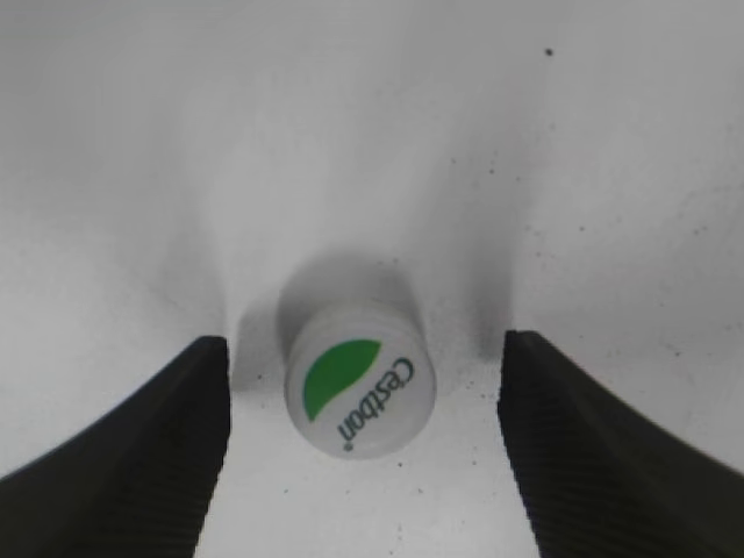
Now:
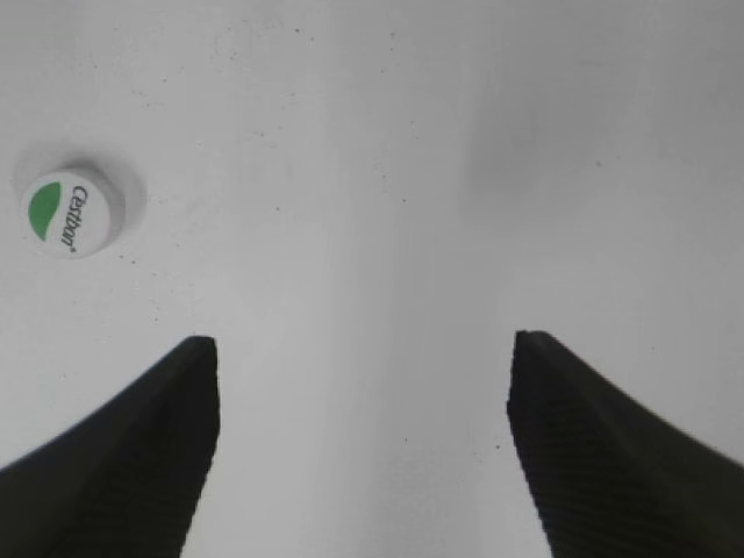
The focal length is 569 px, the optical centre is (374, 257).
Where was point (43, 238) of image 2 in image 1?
[312, 420]
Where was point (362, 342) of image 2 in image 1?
out of view
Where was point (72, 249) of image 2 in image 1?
[348, 446]
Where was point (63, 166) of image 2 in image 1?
[372, 300]
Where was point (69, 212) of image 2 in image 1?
[372, 391]
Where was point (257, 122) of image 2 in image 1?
[690, 340]
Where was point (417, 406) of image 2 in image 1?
out of view
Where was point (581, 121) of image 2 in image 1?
out of view
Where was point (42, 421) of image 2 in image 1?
out of view
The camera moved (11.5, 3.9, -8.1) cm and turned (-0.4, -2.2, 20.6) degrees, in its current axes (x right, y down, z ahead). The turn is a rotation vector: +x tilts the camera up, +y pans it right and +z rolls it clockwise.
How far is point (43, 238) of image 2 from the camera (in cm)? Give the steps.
In image 1: (312, 420)
Lens distortion: small
With the camera's turn undone = (312, 420) rotated by (0.4, 2.2, -20.6) degrees = (394, 423)
Shift in x = 394 - 43 = 351 px
Pixels from centre = 394 - 374 = 20 px
Depth = (focal length × move right - pixels from centre × move ahead) / shift = (569 × 11.5 - 20 × (-8.1)) / 351 = (6543.5 - (-162)) / 351 = 6705.5 / 351 = 19.1 cm
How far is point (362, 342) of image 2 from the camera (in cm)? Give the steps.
In image 1: out of view, so can't triangulate
Estimated depth ≈ 22.4 cm
